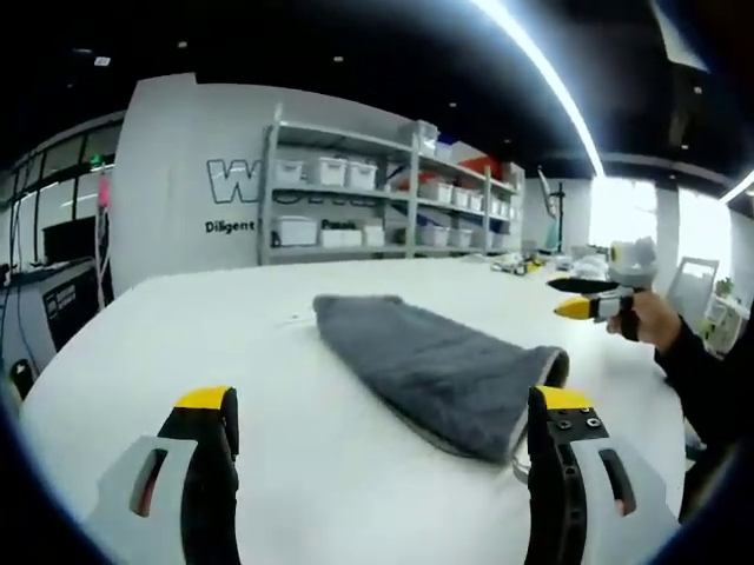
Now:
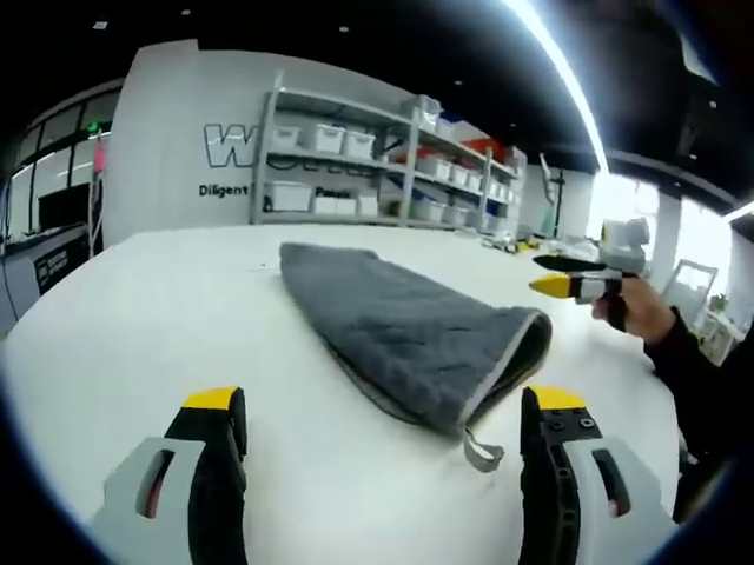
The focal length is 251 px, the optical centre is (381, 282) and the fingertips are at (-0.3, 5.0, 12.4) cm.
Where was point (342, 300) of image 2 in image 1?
[382, 355]
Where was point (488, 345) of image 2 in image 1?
[519, 386]
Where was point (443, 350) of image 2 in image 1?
[484, 396]
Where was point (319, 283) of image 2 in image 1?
[357, 337]
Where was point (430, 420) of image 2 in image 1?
[482, 454]
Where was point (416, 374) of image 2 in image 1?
[466, 419]
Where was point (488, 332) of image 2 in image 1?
[518, 375]
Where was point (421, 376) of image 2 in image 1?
[470, 419]
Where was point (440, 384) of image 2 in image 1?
[487, 425]
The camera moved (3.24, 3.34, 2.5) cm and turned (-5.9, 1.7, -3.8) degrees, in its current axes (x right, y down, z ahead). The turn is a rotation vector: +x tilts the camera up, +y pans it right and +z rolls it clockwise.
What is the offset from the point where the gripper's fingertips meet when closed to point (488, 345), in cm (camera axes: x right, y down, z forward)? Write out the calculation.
In image 1: (519, 386)
Lens distortion: too large to triangulate
Depth by eye ≈ 17.7 cm
Right of the camera ≈ 8.2 cm
Down from the camera ≈ 4.8 cm
Offset = (right, down, depth) − fingertips = (8.2, 4.8, 17.7) − (-0.3, 5.0, 12.4) = (8.5, -0.2, 5.3) cm
Between the fingers? no
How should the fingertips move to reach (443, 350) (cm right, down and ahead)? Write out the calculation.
In image 1: (484, 396)
Lens distortion: too large to triangulate
Depth by eye ≈ 17.5 cm
Right of the camera ≈ 4.5 cm
Down from the camera ≈ 4.9 cm
Offset = (right, down, depth) − fingertips = (4.5, 4.9, 17.5) − (-0.3, 5.0, 12.4) = (4.8, -0.1, 5.1) cm
Between the fingers? no
